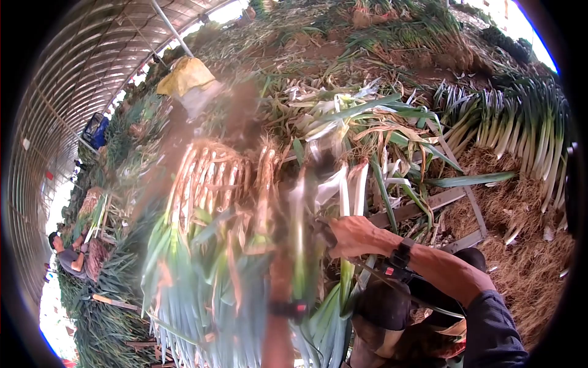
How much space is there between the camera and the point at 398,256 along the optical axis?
0.936 feet

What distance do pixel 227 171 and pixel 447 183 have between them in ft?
2.675

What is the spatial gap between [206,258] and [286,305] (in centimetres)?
31.8

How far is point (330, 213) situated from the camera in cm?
51.7

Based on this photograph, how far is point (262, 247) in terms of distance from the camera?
51.3cm

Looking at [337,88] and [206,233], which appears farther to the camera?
[337,88]

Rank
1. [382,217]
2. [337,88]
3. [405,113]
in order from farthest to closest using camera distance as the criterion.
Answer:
[337,88]
[405,113]
[382,217]

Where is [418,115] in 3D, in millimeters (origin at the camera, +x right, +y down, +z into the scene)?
(477, -292, 568)

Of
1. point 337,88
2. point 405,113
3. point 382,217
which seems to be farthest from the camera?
point 337,88

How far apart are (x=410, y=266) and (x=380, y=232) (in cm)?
9.2

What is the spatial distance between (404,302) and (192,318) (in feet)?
1.905

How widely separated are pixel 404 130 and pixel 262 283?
649 millimetres

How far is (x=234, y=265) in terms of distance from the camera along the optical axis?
48.2 cm

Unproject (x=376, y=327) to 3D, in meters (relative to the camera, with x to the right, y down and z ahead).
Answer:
(0.167, 0.275, 0.283)

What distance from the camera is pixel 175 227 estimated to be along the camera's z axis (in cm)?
51.8

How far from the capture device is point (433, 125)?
57.9cm

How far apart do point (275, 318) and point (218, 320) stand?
23.1 centimetres

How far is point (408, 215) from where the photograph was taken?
1.623 ft

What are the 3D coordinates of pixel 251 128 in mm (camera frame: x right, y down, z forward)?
(-283, -419, 1193)

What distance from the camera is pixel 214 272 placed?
47.9cm

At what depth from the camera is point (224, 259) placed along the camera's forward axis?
19.37 inches

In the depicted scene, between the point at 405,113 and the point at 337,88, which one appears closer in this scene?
the point at 405,113
